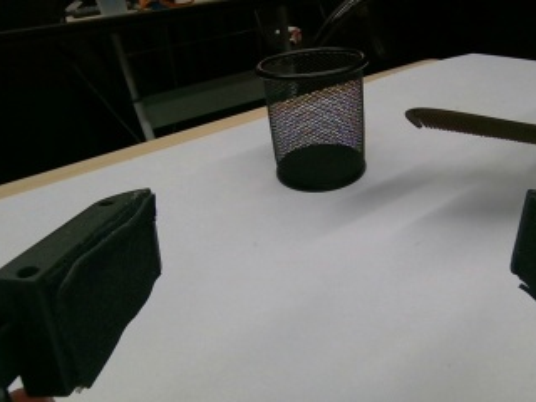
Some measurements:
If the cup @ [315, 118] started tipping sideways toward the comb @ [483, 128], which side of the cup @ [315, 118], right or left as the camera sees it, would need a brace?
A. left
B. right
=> B
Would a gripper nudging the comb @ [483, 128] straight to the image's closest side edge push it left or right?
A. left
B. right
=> B
